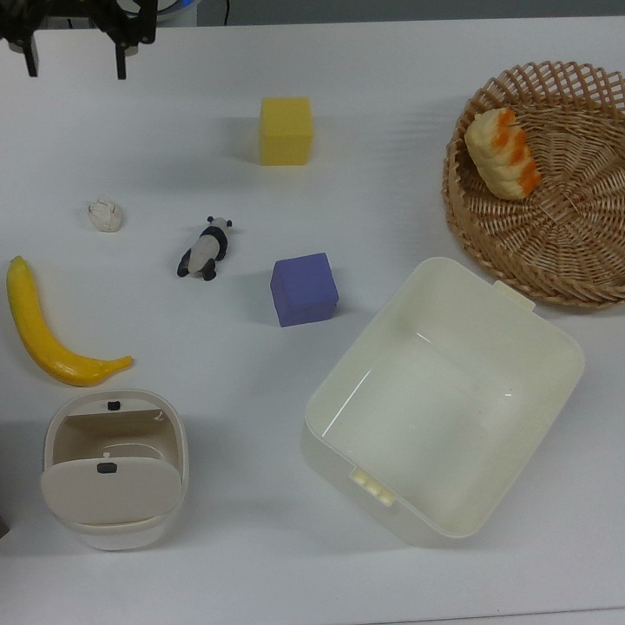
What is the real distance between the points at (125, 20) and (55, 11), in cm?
6.1
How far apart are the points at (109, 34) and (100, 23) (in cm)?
1.7
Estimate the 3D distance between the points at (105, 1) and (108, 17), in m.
0.013
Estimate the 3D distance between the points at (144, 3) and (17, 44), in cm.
11.4
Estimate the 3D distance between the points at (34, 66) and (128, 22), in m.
0.091
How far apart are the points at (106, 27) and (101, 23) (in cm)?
0.6
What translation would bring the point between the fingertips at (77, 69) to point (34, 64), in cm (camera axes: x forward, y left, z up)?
-1.3, 3.5, -0.1
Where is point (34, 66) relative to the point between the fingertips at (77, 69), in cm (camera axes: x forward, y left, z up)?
-1.3, 3.5, -0.2
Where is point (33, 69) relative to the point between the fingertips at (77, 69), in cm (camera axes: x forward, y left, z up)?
-1.5, 3.5, -0.5
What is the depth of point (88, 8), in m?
0.586
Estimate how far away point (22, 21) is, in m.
0.603
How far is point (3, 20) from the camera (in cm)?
62.0
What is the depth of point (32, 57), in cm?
65.1
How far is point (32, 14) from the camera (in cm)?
59.4
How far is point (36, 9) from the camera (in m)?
0.590
